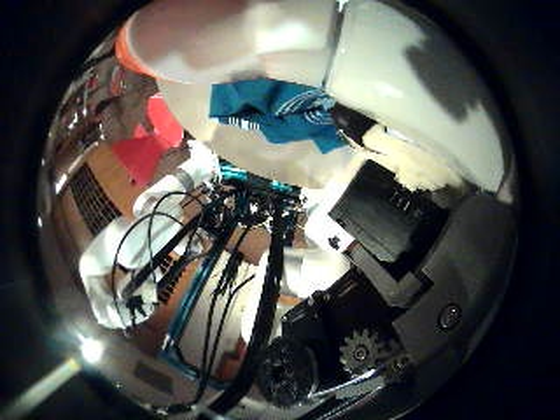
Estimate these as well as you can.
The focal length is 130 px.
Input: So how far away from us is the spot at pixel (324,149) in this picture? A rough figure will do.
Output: about 26cm
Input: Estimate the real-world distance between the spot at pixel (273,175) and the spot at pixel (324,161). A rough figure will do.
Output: about 14cm
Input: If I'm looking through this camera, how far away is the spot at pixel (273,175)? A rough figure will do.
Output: about 36cm
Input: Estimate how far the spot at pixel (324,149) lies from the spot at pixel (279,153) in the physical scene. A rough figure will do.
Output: about 11cm
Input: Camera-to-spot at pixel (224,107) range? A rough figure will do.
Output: about 16cm
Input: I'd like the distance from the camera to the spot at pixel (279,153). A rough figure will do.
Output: about 31cm
